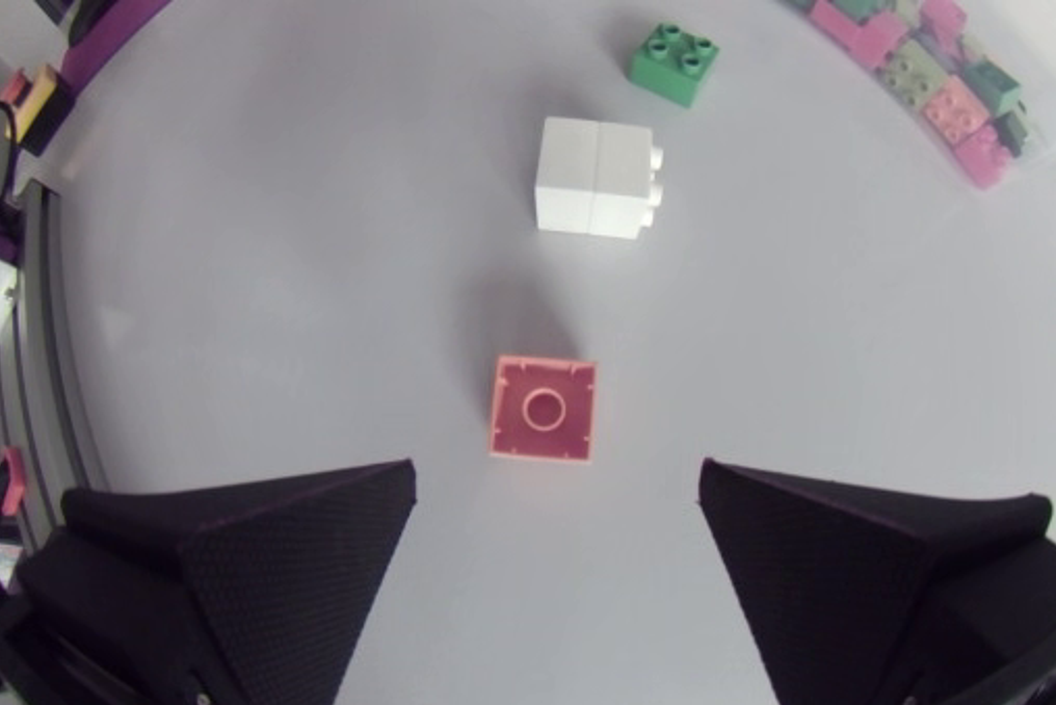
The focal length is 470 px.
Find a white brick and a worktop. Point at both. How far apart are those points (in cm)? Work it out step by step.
White brick: pixel (597, 177), depth ≈ 15.0 cm
Worktop: pixel (957, 375), depth ≈ 16.9 cm
Gap in the image plane ≈ 19.1 cm
Depth gap = 16.9 − 15.0 = 1.9 cm
Distance = √(gap in the image plane² + depth gap²) = √(19.1² + 1.9²) = 19.2 cm
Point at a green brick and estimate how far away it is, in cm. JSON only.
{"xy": [674, 59], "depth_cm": 17.7}
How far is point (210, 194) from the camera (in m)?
0.18
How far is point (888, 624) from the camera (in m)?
0.05
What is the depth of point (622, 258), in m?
0.18
